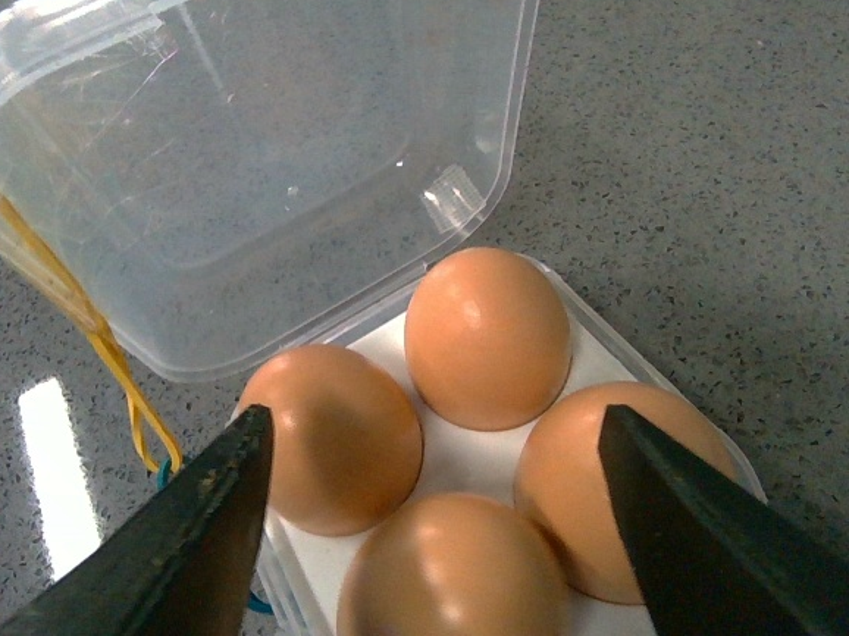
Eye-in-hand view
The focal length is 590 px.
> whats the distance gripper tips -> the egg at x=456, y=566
2.5 cm
